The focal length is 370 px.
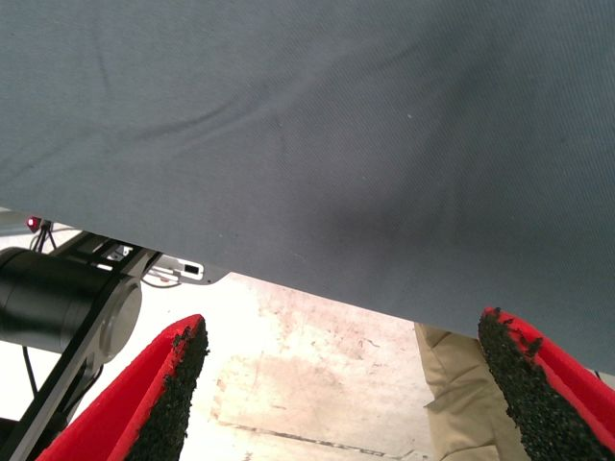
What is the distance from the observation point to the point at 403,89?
0.507 feet

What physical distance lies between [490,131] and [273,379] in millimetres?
2083

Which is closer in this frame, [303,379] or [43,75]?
[43,75]

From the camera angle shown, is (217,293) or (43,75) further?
(217,293)

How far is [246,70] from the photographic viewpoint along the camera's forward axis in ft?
0.51

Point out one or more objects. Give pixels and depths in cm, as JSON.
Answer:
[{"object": "beige trouser leg", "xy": [467, 394], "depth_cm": 89.1}]

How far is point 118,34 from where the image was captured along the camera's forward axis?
0.492ft

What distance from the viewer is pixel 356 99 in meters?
0.16

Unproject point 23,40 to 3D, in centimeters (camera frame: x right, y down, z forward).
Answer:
(-12.2, -7.8, 15.4)

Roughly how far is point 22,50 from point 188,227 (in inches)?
4.18

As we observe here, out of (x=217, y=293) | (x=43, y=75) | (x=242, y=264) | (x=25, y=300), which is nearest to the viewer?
(x=43, y=75)

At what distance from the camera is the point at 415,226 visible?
0.639 ft

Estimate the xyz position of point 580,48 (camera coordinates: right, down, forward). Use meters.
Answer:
(0.103, -0.068, 0.140)

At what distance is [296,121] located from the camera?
16.7 cm

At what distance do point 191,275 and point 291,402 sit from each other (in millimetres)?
1445

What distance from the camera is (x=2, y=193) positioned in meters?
0.20

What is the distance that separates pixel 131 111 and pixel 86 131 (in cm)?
2.7

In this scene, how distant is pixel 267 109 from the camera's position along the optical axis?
0.16 m
